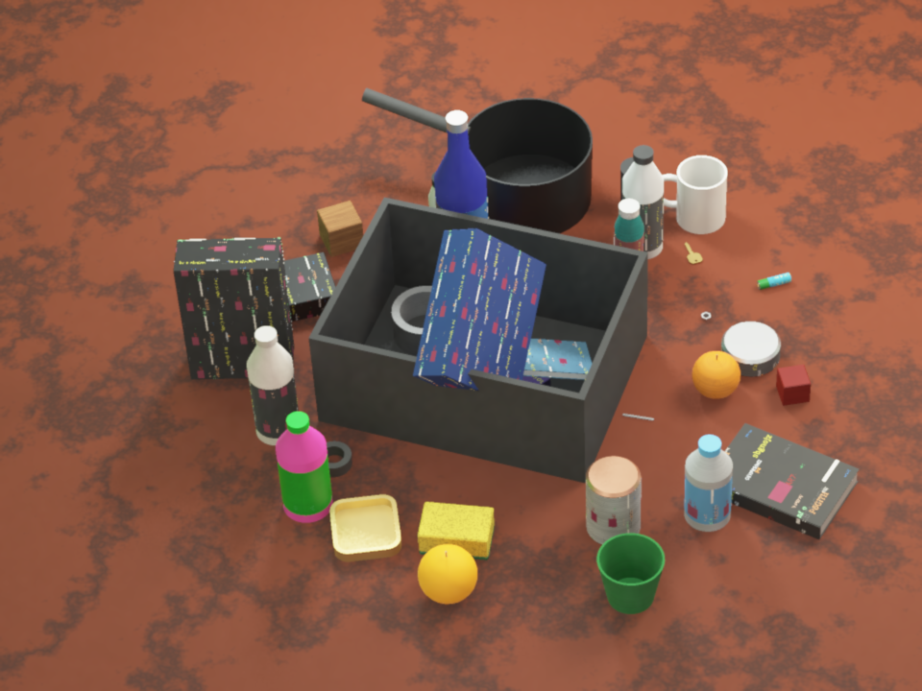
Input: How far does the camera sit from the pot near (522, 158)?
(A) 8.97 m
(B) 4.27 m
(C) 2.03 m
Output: B
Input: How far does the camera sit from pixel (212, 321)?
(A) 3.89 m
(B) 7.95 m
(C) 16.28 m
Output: A
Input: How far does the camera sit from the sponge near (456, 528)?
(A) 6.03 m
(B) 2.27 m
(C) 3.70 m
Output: C
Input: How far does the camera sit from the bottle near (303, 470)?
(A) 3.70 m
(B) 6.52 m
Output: A
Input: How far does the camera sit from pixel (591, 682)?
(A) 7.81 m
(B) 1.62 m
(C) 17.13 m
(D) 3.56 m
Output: D
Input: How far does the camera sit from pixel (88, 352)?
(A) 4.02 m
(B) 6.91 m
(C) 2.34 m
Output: A
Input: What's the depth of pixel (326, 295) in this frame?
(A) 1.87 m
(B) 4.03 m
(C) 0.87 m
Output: B
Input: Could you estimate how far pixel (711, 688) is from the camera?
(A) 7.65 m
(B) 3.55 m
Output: B
